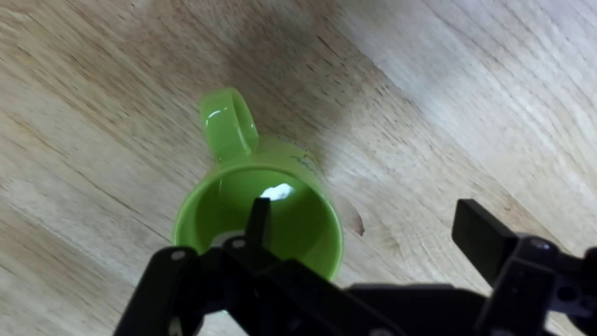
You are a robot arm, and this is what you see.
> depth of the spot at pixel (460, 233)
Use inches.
6in.
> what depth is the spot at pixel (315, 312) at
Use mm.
78mm.
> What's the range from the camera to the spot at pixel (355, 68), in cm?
24cm.
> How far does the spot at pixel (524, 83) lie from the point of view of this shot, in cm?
25cm.
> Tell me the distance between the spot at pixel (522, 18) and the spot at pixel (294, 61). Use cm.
16cm.
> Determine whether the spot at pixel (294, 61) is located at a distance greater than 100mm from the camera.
Yes.
